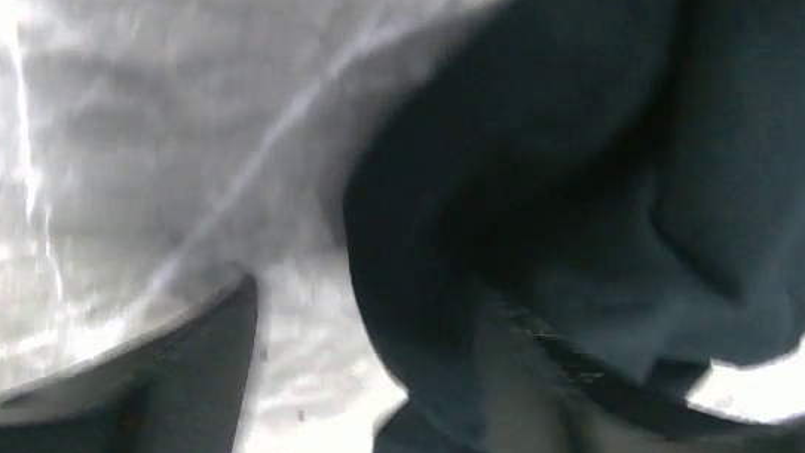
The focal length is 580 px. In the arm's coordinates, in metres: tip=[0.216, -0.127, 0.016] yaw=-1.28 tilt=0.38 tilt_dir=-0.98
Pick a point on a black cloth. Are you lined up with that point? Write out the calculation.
Black cloth: at (636, 156)
Going straight down, the gripper lands at: (365, 295)
Offset right in the image ≈ 0.056 m
Offset up in the image ≈ 0.043 m
Image right, in the arm's axes = (cos(yaw), sin(yaw)) = (cos(-1.28), sin(-1.28)) = (0.287, -0.958)
Image up, in the arm's axes = (-sin(yaw), cos(yaw)) = (0.958, 0.287)
Move = offset right × image right + offset up × image up = 0.056 × (0.287, -0.958) + 0.043 × (0.958, 0.287) = (0.057, -0.041) m
New position = tip + move = (0.216, -0.127) + (0.057, -0.041) = (0.273, -0.168) m
Distance to move = √(0.057² + (-0.041)²) = 0.070 m
Lined up (within 0.02 m)? 0.070 ≥ 0.02, so no
